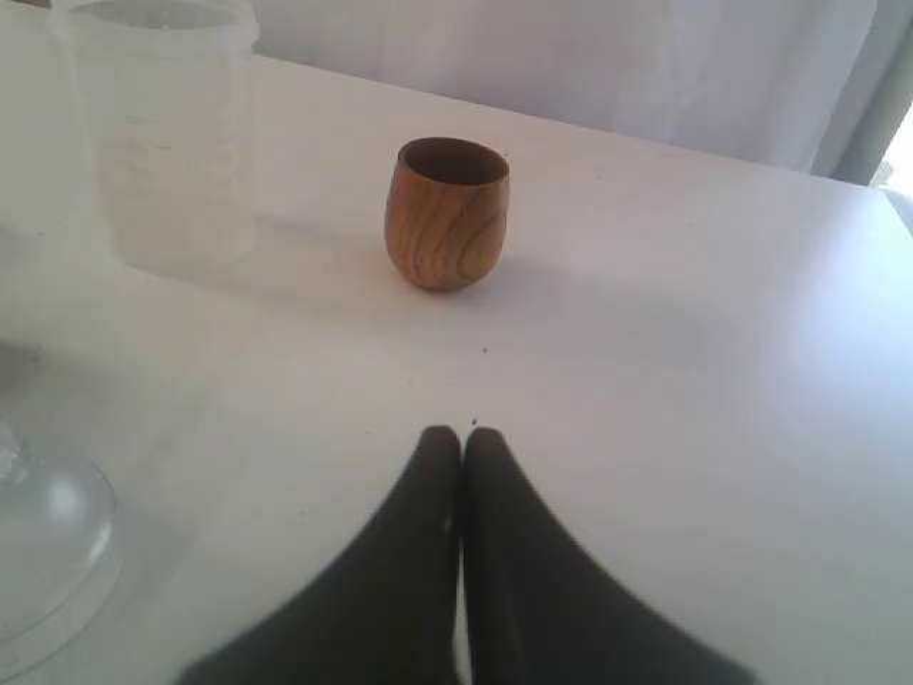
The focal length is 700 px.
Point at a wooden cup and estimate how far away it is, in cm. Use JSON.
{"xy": [445, 229], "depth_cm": 40.0}
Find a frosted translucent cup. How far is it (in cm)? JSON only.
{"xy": [160, 64], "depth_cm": 34.6}
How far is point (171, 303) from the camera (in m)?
0.40
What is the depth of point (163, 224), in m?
0.41
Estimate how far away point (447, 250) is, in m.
0.41
